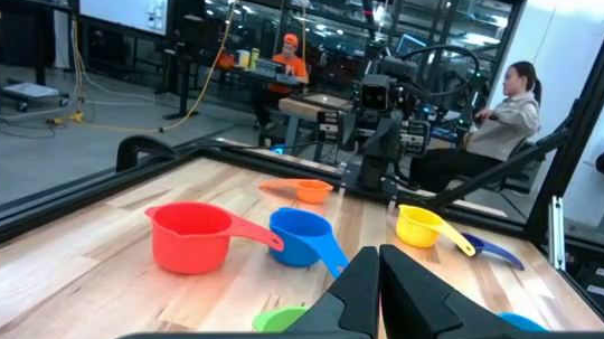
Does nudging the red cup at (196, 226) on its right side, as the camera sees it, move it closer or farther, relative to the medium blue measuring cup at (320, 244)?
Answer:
Farther.
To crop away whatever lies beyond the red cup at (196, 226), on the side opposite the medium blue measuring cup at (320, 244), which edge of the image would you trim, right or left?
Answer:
Left.
